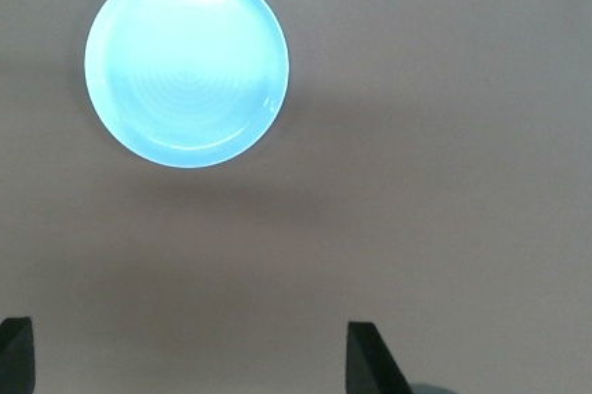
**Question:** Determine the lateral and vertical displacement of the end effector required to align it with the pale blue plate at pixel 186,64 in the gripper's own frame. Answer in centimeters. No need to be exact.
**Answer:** In the gripper frame, pointing the fingers straight at the pale blue plate at pixel 186,64 calls for a shift of 3 centimeters left and 9 centimeters up.

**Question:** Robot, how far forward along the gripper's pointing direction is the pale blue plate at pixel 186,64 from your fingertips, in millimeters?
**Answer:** Along the tool axis, the pale blue plate at pixel 186,64 sits beyond the tool tip by 350 millimeters.

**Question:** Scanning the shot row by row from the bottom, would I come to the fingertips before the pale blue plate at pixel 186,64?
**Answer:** Yes.

